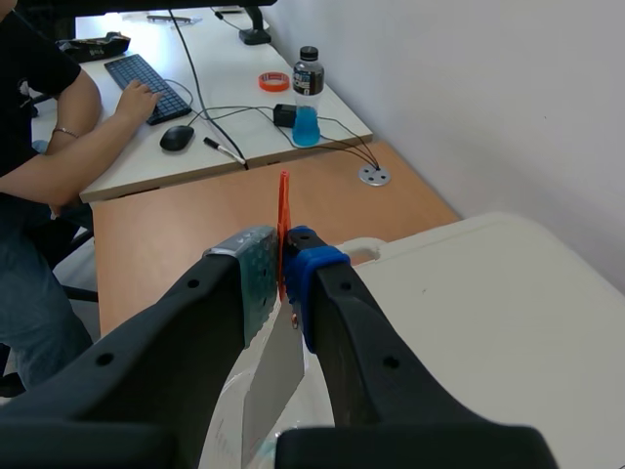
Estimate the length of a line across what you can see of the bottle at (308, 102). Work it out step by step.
True span ≈ 22.5 cm
Edge pixels: (308, 47), (308, 146)
Span in the image = 146 − 47 = 99 px
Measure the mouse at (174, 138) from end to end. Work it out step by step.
True span ≈ 6.6 cm
Edge pixels: (161, 138), (190, 138)
Span in the image = 190 − 161 = 29 px
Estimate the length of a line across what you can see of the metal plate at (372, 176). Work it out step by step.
True span ≈ 7.3 cm
Edge pixels: (358, 175), (390, 175)
Span in the image = 390 − 358 = 32 px
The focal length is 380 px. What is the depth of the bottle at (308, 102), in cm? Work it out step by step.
Distance from the camera = focal length × true span ÷ span in the image = 380 × 22.5 ÷ 99 = 86.4 cm
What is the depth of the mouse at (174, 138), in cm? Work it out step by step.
Distance from the camera = focal length × true span ÷ span in the image = 380 × 6.6 ÷ 29 = 86.5 cm
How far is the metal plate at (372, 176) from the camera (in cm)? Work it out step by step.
Distance from the camera = focal length × true span ÷ span in the image = 380 × 7.3 ÷ 32 = 86.7 cm
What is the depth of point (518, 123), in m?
0.62
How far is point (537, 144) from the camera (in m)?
0.60
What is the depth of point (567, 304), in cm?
39.7
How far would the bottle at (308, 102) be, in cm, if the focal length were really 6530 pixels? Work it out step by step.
Distance from the camera = focal length × true span ÷ span in the image = 6530 × 22.5 ÷ 99 = 1484.1 cm
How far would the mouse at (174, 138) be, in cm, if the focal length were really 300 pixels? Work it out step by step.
Distance from the camera = focal length × true span ÷ span in the image = 300 × 6.6 ÷ 29 = 68.3 cm
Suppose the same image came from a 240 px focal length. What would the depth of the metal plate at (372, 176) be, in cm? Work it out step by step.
Distance from the camera = focal length × true span ÷ span in the image = 240 × 7.3 ÷ 32 = 54.8 cm
